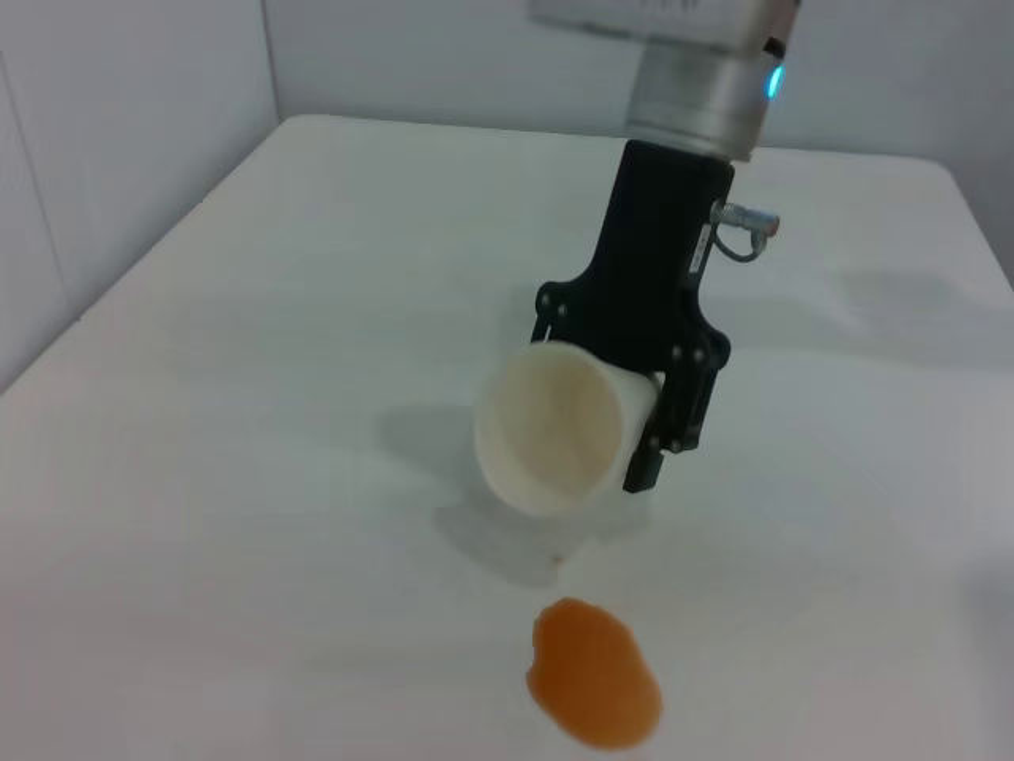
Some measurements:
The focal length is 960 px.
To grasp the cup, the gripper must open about 7cm.
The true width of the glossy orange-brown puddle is 7cm.
